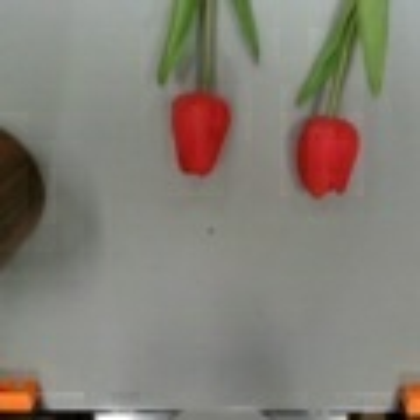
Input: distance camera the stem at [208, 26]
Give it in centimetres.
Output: Its depth is about 29.0 centimetres.
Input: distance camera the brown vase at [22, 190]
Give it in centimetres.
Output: Its depth is about 29.8 centimetres.
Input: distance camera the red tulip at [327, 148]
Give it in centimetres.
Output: Its depth is about 29.1 centimetres.
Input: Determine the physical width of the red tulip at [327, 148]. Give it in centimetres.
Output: Probably around 3.1 centimetres.
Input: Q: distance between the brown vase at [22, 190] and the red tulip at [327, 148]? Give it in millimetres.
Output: roughly 170 millimetres
